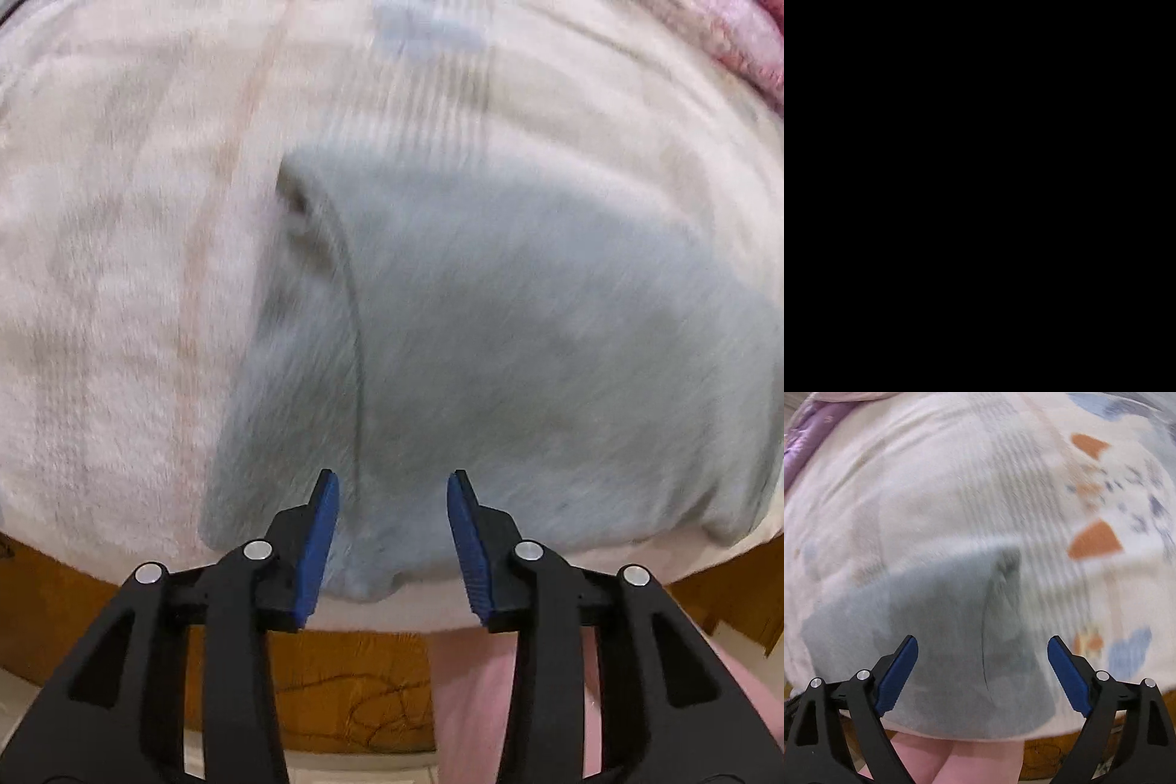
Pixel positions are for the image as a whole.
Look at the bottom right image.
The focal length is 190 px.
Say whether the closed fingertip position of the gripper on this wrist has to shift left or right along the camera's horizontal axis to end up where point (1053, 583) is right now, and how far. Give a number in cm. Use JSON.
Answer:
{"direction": "right", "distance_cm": 8.5}

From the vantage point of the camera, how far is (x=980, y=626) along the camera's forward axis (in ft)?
0.707

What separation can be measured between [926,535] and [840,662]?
0.324m

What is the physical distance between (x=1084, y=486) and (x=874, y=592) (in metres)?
0.337

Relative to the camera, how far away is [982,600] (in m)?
0.215

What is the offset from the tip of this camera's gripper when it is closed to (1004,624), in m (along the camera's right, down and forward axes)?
(0.028, 0.007, 0.085)

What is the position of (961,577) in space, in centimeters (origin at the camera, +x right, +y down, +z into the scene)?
(-2.2, -1.3, 21.9)

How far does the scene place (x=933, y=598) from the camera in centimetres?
22.5

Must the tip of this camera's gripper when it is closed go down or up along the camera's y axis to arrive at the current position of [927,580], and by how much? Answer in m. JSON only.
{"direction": "up", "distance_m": 0.045}

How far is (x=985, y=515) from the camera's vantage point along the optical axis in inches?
8.78

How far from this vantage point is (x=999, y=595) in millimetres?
212

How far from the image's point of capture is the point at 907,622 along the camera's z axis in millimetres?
236

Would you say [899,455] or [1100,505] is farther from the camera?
[899,455]

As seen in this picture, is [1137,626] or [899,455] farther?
[899,455]

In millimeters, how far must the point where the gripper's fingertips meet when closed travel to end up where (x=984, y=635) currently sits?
90

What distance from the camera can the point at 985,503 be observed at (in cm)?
22.2

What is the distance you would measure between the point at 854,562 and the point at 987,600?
23.4cm

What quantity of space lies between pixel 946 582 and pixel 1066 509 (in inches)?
6.90

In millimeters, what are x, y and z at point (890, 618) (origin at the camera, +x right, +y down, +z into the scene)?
(-129, 44, 243)

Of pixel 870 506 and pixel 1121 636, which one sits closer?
pixel 1121 636

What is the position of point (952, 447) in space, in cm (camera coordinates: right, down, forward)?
(-4.4, -22.4, 23.1)

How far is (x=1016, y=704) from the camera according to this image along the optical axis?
0.675 feet

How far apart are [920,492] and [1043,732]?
39.3cm

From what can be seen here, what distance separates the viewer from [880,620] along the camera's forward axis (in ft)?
0.817

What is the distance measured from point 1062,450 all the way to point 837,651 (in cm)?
53.9
